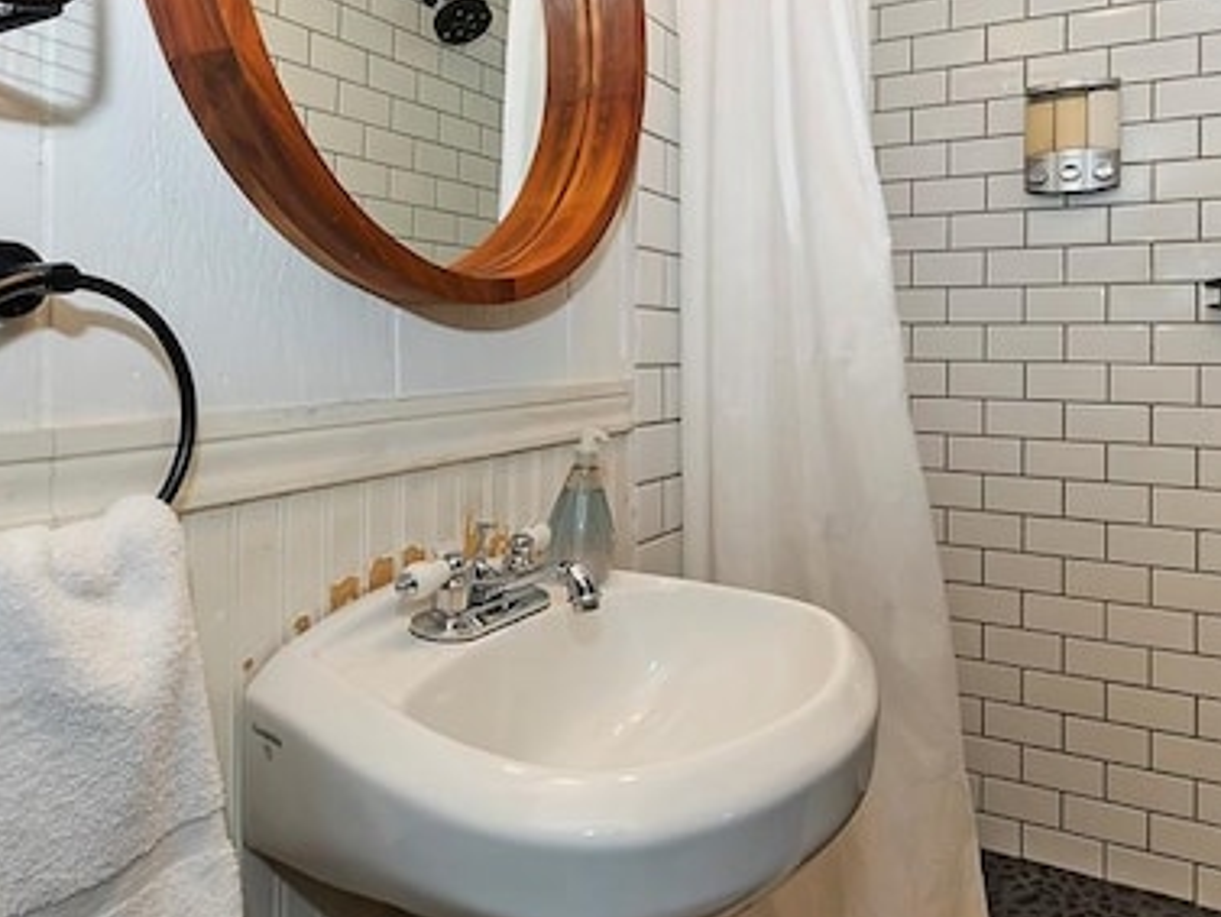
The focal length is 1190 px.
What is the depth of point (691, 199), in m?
1.472
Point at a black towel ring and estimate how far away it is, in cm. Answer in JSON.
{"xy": [8, 306], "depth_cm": 76.0}
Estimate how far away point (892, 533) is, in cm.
138.6
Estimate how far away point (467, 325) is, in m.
1.136
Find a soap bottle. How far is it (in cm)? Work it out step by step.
Location: (584, 513)
Edge pixels: (587, 432), (597, 584)
Size in the image = sqrt((597 - 587)^2 + (584 - 432)^2) = 152 px
True size: about 14.9 cm
Distance = focal length * true size / size in the image = 1190 * 14.9 / 152 = 116.7 cm
